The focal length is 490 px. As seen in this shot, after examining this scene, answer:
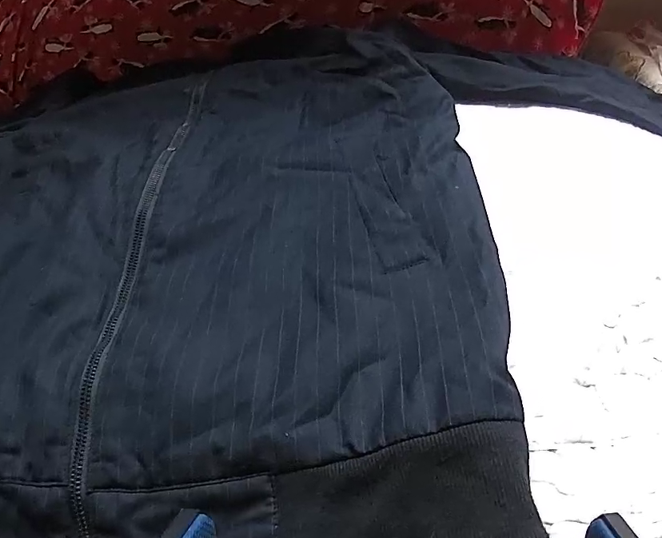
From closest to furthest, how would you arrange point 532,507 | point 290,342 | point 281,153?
point 532,507, point 290,342, point 281,153

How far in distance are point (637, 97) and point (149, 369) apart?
53.4 cm

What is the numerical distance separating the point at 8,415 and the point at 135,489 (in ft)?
0.294

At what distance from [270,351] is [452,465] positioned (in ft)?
0.326

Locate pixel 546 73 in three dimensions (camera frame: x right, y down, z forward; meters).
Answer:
(0.218, -0.220, 0.466)

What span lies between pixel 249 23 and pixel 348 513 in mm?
589

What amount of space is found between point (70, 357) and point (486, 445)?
0.692ft

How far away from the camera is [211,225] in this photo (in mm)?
298

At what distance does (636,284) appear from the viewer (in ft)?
0.853

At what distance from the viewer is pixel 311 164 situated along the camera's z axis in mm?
336

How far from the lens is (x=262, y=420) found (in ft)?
0.664

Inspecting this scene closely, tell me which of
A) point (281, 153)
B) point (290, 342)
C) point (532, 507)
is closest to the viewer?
point (532, 507)

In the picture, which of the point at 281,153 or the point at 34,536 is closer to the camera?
the point at 34,536

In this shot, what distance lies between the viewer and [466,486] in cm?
17.0

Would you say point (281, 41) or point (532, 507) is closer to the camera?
point (532, 507)

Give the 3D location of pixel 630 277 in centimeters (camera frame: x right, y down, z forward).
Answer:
(18.2, -0.2, 26.4)

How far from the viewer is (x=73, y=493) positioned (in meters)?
0.188

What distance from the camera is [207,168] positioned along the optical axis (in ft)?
1.121

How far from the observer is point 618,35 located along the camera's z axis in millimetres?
640

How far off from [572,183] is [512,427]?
22.0cm

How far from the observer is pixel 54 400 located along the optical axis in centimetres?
21.6

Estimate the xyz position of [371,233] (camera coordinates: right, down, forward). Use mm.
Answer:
(23, -21, 282)

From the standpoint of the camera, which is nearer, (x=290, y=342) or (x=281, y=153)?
(x=290, y=342)
